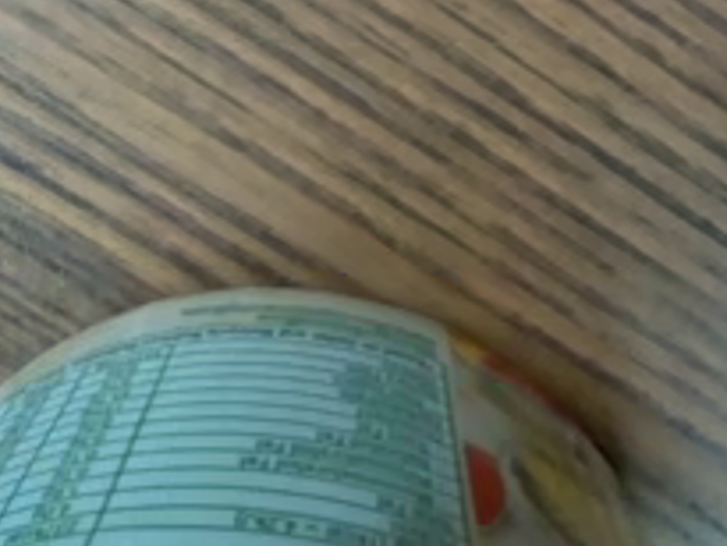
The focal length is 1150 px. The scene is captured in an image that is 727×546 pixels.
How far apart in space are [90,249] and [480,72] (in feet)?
0.125

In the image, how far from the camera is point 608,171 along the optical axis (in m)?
0.101

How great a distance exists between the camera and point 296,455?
0.253 feet

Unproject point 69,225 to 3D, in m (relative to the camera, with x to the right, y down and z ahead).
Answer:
(-0.027, -0.004, 0.103)

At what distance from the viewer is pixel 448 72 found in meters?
0.098

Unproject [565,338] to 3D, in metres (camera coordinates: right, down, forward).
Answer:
(0.018, 0.006, 0.106)

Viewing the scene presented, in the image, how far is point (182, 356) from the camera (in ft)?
0.293

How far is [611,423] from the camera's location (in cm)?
10.9

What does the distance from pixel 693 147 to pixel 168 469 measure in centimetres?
5.3

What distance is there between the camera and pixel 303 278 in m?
0.104

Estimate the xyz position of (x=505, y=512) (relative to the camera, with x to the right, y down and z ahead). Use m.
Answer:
(0.009, 0.016, 0.080)

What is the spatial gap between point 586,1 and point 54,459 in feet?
0.183

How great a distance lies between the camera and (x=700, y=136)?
0.327 ft

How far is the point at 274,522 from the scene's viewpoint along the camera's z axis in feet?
0.233

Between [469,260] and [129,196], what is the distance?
3.1 cm

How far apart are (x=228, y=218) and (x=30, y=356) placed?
2.4cm

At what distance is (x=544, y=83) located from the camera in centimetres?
9.8

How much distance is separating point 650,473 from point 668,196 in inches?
1.06
